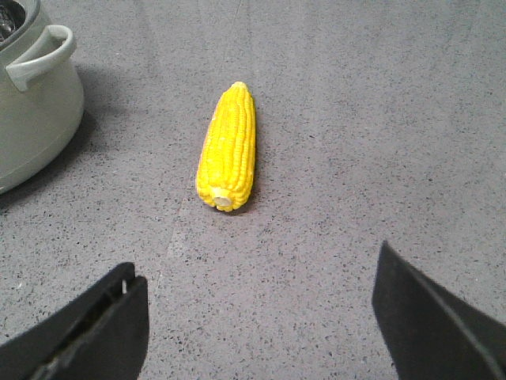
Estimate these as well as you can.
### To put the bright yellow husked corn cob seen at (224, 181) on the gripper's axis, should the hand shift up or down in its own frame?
down

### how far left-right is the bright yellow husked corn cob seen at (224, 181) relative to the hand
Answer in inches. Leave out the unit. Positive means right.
-1.1

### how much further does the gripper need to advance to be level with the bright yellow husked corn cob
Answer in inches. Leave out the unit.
8.5

